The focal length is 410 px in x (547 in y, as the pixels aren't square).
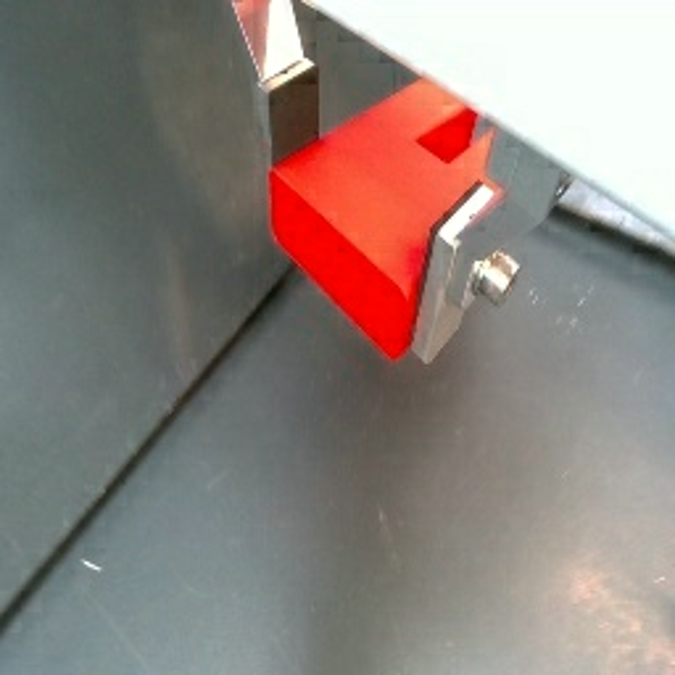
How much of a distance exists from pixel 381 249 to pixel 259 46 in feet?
0.216

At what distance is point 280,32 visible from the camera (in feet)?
0.457

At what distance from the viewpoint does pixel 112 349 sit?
15.7 centimetres

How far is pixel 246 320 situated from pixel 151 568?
8.8 cm

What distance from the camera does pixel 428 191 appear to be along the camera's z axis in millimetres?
147

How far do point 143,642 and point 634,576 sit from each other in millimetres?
173

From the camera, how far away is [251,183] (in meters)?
0.199

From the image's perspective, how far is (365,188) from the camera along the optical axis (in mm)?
146

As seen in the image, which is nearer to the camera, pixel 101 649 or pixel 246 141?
pixel 101 649

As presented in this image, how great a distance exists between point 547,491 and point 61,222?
200 mm

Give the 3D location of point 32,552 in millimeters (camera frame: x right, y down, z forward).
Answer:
(-101, 54, 140)

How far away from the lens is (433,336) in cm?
12.4

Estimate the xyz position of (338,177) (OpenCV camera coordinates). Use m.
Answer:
(0.003, -0.044, 0.149)

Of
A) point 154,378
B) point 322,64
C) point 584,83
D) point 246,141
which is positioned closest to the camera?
point 584,83

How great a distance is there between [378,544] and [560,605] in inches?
2.55

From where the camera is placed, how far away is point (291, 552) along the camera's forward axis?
0.151 meters

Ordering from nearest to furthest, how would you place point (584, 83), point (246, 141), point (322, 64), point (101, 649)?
point (584, 83), point (101, 649), point (246, 141), point (322, 64)

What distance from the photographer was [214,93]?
189 mm

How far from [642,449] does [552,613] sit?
0.072 meters

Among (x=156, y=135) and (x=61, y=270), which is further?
(x=156, y=135)

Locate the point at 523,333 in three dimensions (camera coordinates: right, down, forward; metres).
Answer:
(0.095, -0.003, 0.202)

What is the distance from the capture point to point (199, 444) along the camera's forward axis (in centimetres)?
17.2

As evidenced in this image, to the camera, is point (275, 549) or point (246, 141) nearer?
point (275, 549)
